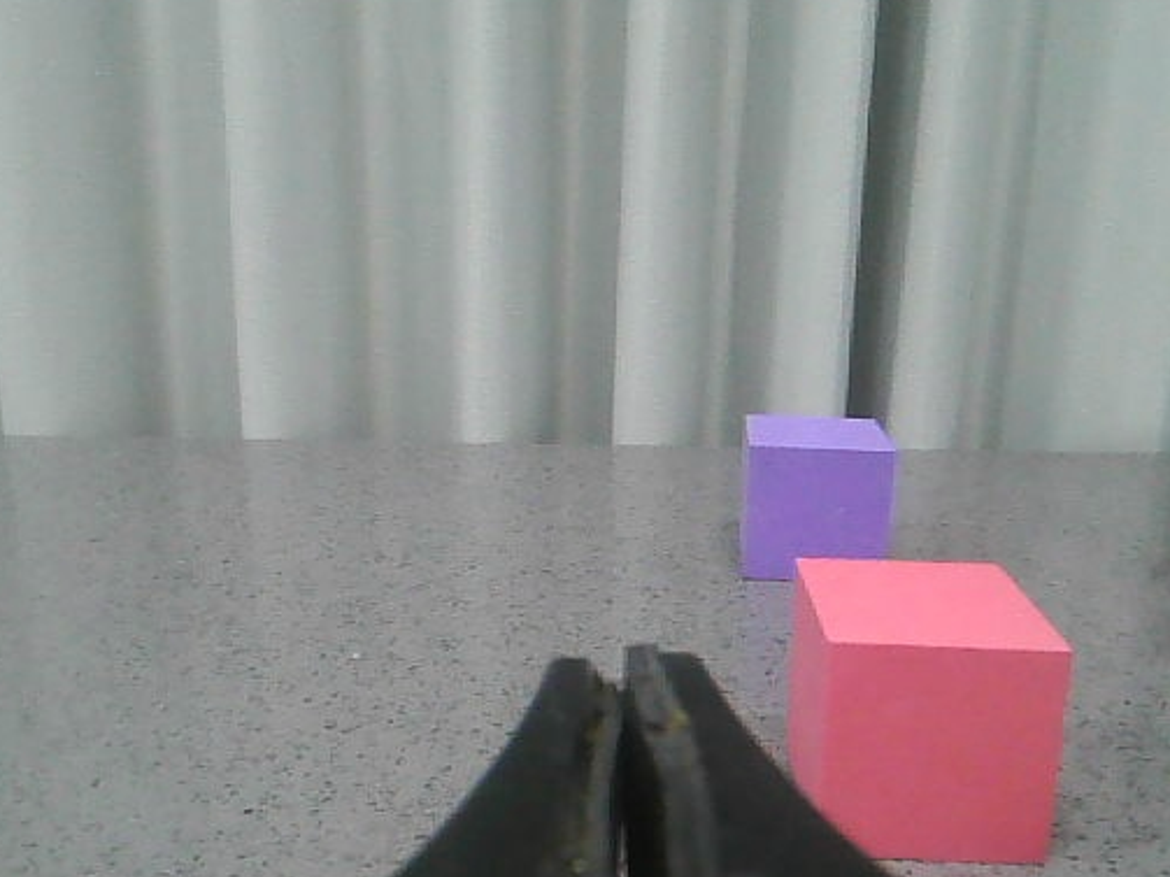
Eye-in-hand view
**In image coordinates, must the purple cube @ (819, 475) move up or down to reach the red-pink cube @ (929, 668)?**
down

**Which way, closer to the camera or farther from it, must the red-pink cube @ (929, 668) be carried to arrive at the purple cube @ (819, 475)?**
farther

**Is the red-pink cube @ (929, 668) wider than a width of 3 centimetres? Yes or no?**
yes

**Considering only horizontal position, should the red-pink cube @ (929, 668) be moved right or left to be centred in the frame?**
left

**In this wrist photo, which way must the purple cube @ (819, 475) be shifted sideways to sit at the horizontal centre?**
left

